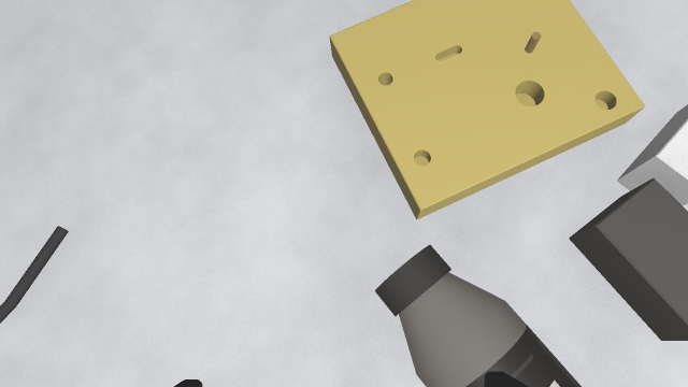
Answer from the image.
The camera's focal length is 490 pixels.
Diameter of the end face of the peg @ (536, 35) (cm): 0.4 cm
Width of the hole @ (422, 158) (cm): 0.8 cm
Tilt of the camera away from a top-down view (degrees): 17°
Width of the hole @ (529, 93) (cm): 1.3 cm
